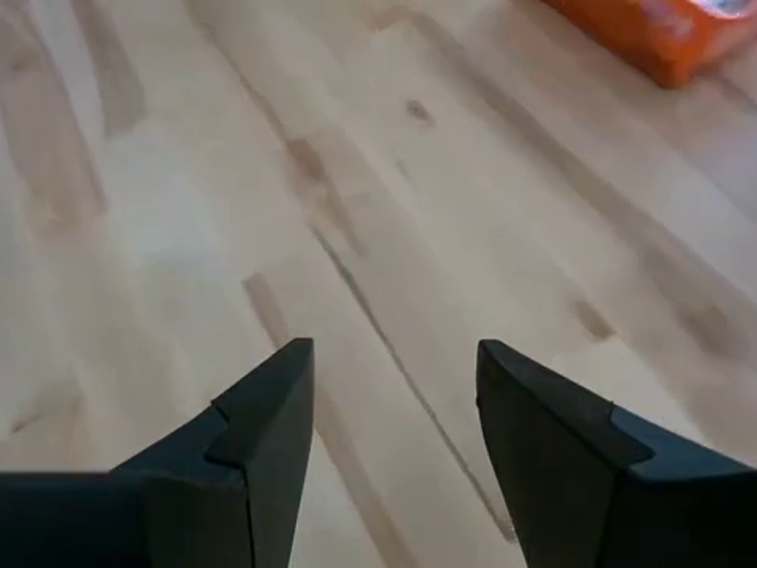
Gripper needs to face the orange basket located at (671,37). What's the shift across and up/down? Move 13.9 cm to the right and 8.0 cm up to align with the orange basket.
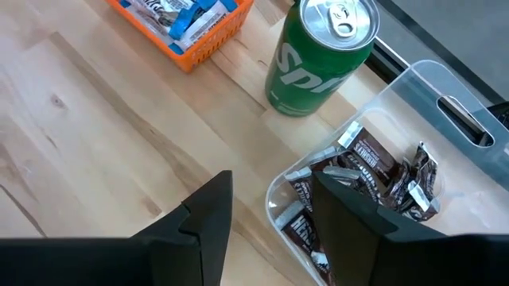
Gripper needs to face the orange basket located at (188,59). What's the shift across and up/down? Move 7.0 cm to the left and 4.3 cm up to align with the orange basket.
